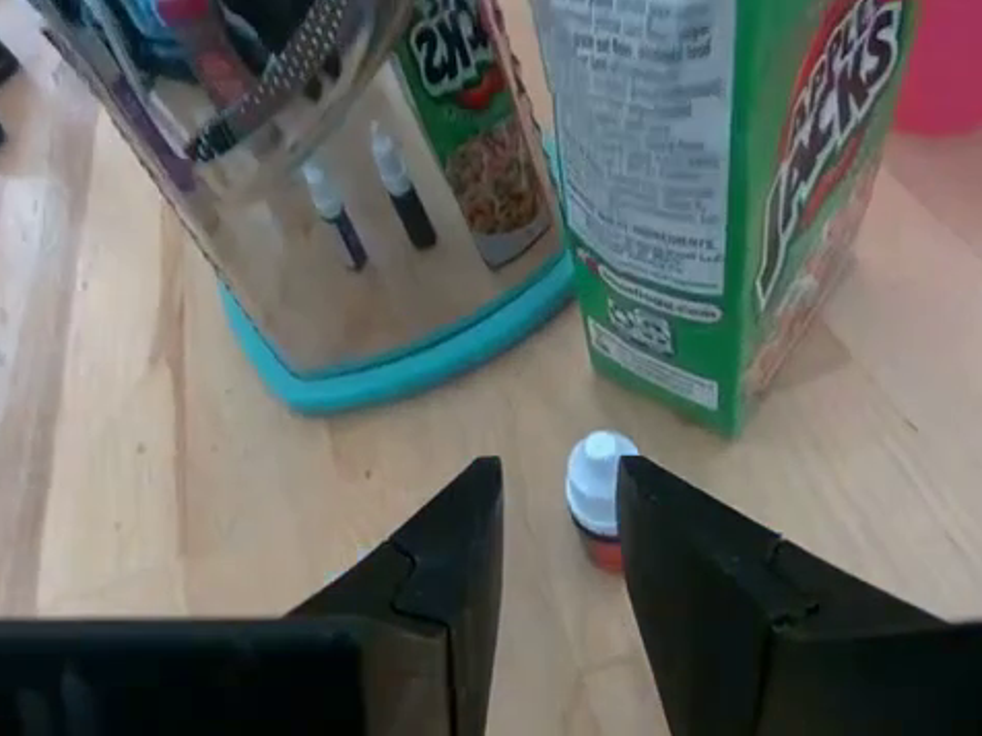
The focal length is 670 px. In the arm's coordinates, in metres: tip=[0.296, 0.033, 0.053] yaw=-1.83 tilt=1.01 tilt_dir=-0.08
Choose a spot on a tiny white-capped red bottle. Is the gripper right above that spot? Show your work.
Tiny white-capped red bottle: at (599, 499)
Where the gripper would land: (605, 591)
Error right in the picture ≈ 0.005 m
Error up in the picture ≈ 0.006 m
Picture right, in the arm's axes = (cos(yaw), sin(yaw)) = (cos(-1.83), sin(-1.83)) = (-0.256, -0.967)
Picture up, in the arm's axes = (-sin(yaw), cos(yaw)) = (0.967, -0.256)
Move = error right * picture right + error up * picture up = 0.005 * (-0.256, -0.967) + 0.006 * (0.967, -0.256) = (0.005, -0.006) m
Target = tip + move = (0.296, 0.033) + (0.005, -0.006) = (0.301, 0.027) m
Length of the move = sqrt(0.005^2 + (-0.006)^2) = 0.008 m
Lined up (within 0.02 m)? 0.008 < 0.02, so yes
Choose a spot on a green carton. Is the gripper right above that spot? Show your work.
Green carton: at (739, 180)
Where the gripper would land: (605, 591)
Error right in the picture ≈ 0.036 m
Error up in the picture ≈ 0.032 m
Picture right, in the arm's axes = (cos(yaw), sin(yaw)) = (cos(-1.83), sin(-1.83)) = (-0.256, -0.967)
Picture up, in the arm's axes = (-sin(yaw), cos(yaw)) = (0.967, -0.256)
Move = error right * picture right + error up * picture up = 0.036 * (-0.256, -0.967) + 0.032 * (0.967, -0.256) = (0.022, -0.043) m
Target = tip + move = (0.296, 0.033) + (0.022, -0.043) = (0.318, -0.010) m
Length of the move = sqrt(0.022^2 + (-0.043)^2) = 0.048 m
Lined up (within 0.02 m)? 0.048 >= 0.02, so no
